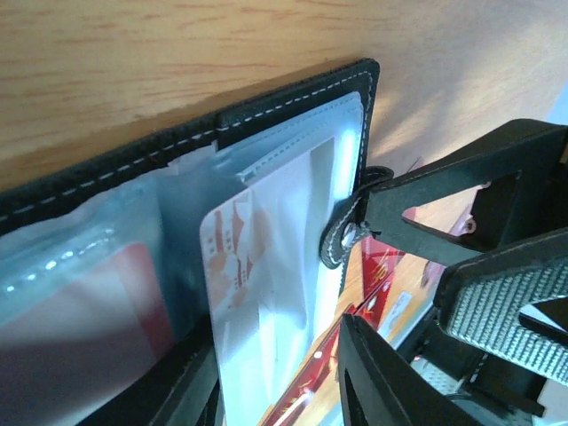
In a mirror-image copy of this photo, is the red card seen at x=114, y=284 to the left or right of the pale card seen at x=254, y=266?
right
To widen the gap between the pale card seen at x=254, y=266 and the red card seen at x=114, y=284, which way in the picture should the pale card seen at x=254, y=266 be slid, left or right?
right
